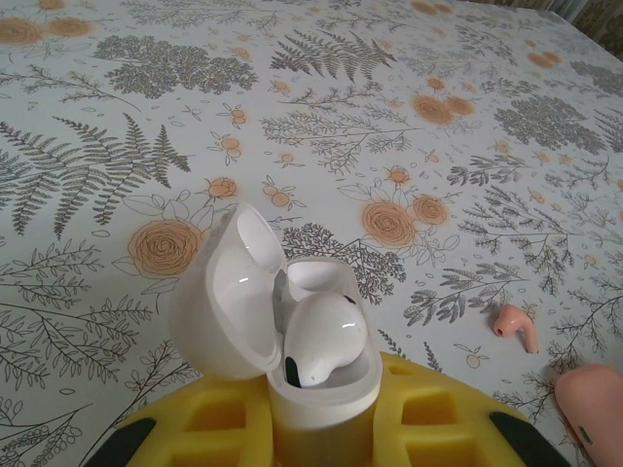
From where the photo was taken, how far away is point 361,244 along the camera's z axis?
252 mm

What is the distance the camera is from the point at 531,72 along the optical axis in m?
0.503

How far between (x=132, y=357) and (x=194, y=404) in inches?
5.14

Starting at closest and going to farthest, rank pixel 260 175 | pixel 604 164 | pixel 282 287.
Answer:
pixel 282 287 → pixel 260 175 → pixel 604 164

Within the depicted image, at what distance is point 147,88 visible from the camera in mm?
294

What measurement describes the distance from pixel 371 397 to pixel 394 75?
40.1 centimetres

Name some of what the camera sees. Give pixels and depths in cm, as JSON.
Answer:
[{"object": "coral earbud", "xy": [516, 327], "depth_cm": 23.0}, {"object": "white charging case", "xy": [292, 389], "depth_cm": 6.3}, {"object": "coral charging case", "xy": [594, 409], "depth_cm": 20.0}]

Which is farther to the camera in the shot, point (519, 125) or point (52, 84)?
point (519, 125)

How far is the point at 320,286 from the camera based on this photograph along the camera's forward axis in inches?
4.12

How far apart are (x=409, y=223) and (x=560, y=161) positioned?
0.722 ft

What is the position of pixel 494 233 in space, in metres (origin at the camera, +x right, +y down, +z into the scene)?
(0.139, 0.000, 0.292)

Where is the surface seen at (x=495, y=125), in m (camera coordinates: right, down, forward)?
(0.189, -0.114, 0.394)

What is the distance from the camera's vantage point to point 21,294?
182 mm

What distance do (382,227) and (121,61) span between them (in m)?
0.249

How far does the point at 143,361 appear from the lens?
177mm

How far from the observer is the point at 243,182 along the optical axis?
26.0cm

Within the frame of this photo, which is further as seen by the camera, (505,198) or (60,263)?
(505,198)

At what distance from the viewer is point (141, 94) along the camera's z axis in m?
0.288
